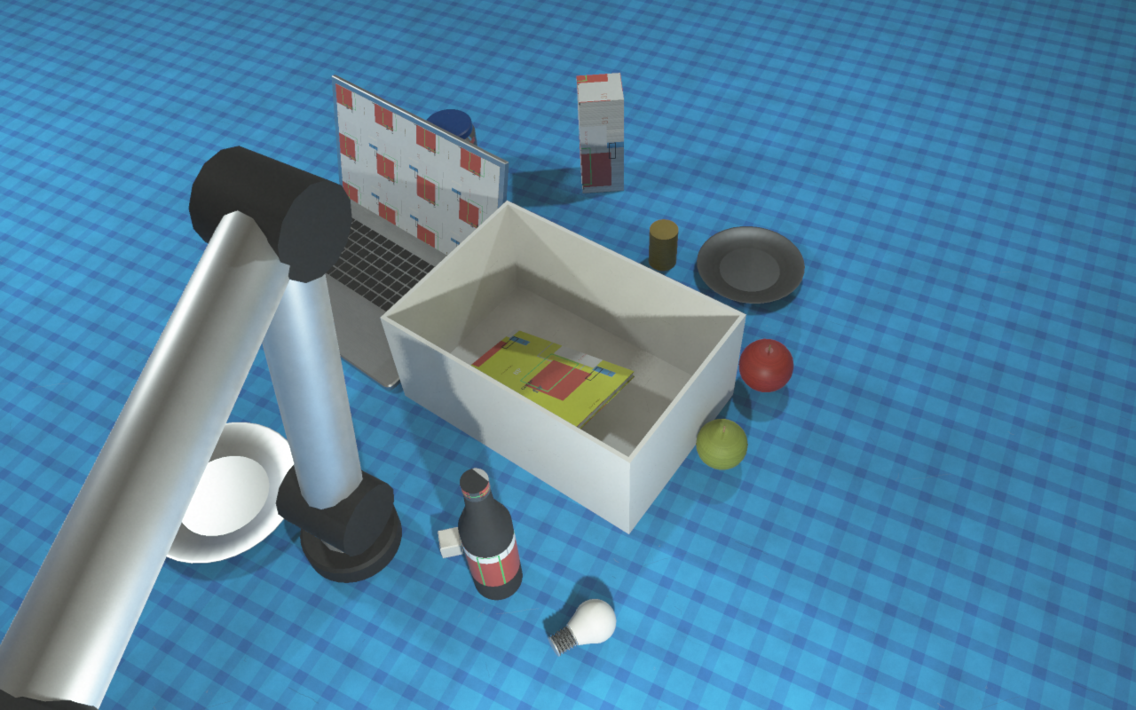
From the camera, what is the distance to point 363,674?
1047 millimetres

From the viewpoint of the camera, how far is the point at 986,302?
1.34m

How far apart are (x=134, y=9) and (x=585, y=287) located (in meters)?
1.33

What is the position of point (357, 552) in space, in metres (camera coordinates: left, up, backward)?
(0.246, -0.231, -1.063)

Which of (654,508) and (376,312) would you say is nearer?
(654,508)

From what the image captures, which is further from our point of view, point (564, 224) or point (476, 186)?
point (564, 224)

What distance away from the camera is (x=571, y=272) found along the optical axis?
1.29m

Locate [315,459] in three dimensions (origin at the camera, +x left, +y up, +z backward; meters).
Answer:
(0.269, -0.111, -0.970)

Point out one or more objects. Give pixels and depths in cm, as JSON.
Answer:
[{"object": "plate", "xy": [751, 264], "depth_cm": 140.8}, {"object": "bottle", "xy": [488, 539], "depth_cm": 98.0}]

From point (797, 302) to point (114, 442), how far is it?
989mm

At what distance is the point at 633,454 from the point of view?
1.01m

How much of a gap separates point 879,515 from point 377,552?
623mm

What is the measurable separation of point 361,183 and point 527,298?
13.66 inches

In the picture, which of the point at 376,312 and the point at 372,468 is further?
the point at 376,312

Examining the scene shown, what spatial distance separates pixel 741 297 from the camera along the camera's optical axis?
53.32 inches

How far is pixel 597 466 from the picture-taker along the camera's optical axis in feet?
3.48

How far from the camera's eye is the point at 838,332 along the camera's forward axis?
1.32m

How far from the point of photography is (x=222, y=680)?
41.34 inches
